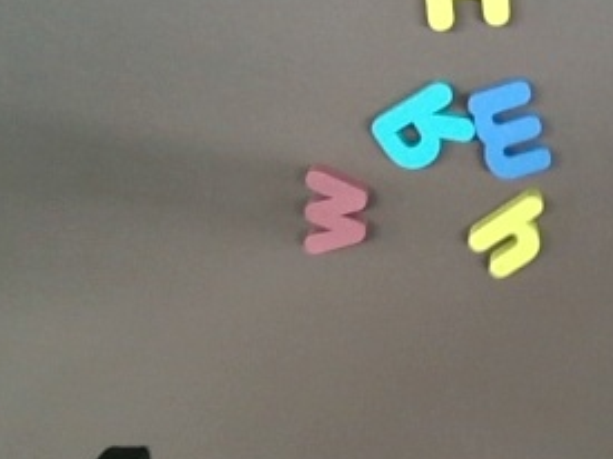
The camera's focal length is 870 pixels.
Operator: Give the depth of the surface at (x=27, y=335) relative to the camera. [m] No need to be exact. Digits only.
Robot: 0.40
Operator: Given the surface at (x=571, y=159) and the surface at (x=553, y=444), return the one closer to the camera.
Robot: surface at (x=571, y=159)
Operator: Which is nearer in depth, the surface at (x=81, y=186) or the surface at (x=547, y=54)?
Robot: surface at (x=547, y=54)
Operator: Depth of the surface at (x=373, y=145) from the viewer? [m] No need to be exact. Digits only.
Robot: 0.34
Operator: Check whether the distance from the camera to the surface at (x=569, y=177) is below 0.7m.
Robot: yep
